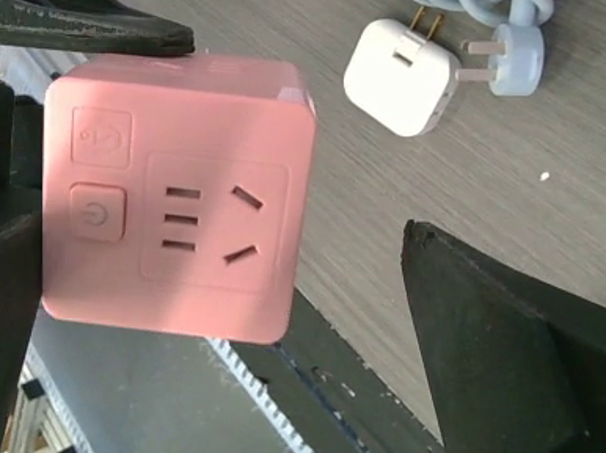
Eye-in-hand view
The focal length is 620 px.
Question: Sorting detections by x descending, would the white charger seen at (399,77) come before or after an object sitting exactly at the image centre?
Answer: Before

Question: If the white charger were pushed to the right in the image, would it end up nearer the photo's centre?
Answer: No

